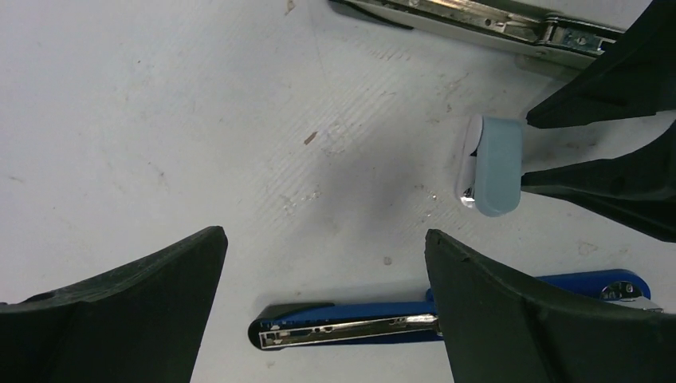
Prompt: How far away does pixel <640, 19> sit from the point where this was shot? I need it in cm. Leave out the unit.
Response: 14.4

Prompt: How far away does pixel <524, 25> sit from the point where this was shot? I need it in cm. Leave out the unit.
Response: 20.7

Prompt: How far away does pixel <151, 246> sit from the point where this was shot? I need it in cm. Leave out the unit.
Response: 28.9

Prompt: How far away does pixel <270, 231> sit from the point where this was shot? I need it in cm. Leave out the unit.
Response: 27.4

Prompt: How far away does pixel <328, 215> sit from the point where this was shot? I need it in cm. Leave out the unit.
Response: 26.6

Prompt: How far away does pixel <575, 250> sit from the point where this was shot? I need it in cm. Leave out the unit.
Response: 24.8

